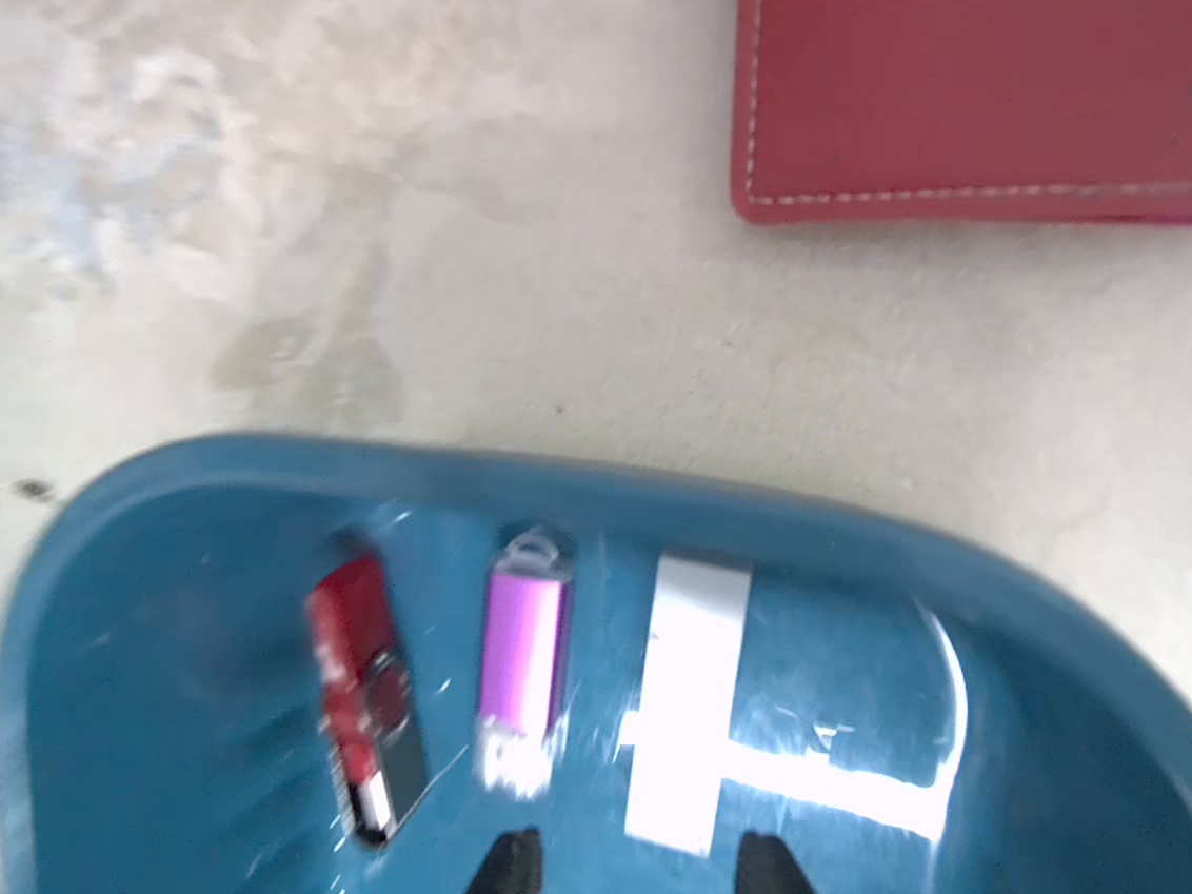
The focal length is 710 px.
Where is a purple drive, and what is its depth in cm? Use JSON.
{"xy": [525, 659], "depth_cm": 14.8}
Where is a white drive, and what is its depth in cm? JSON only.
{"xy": [689, 702], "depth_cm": 14.8}
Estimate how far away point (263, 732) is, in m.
0.150
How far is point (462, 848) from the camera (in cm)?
16.8
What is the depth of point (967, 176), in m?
0.106
